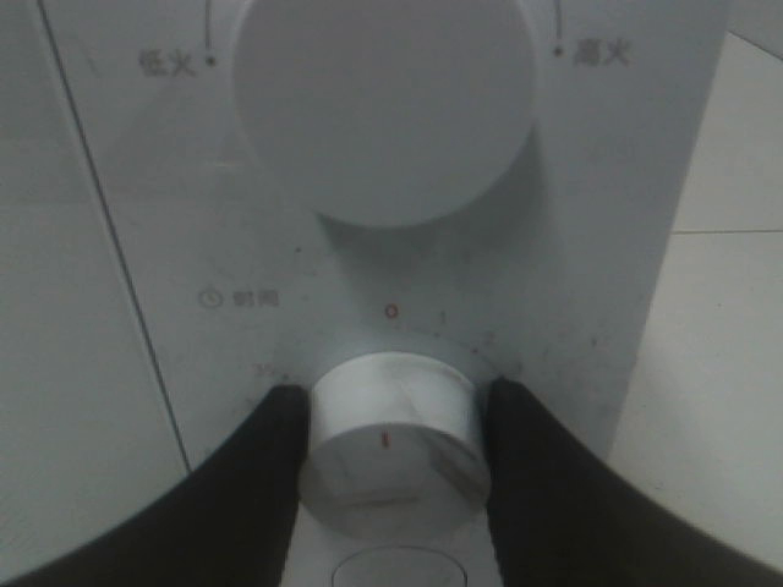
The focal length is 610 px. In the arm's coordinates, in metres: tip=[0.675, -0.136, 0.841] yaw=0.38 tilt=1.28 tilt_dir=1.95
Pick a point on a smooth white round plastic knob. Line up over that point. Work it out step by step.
Smooth white round plastic knob: at (384, 109)
Going straight down, the gripper lands at: (391, 428)
Gap right in the image ≈ -0.003 m
Gap up in the image ≈ -0.007 m (as if seen from straight overhead; perspective puts the point's pixel above the landing spot)
Image right, in the arm's axes = (cos(yaw), sin(yaw)) = (cos(0.38), sin(0.38)) = (0.929, 0.371)
Image up, in the arm's axes = (-sin(yaw), cos(yaw)) = (-0.371, 0.929)
Move = gap right × image right + gap up × image up = -0.003 × (0.929, 0.371) + (-0.007) × (-0.371, 0.929) = (0.000, -0.008) m
Target = tip + move = (0.675, -0.136) + (0.000, -0.008) = (0.675, -0.144) m
Length of the move = √(0.000² + (-0.008)²) = 0.008 m
Lined up to begin with (within 0.02 m)? 0.008 < 0.02, so yes
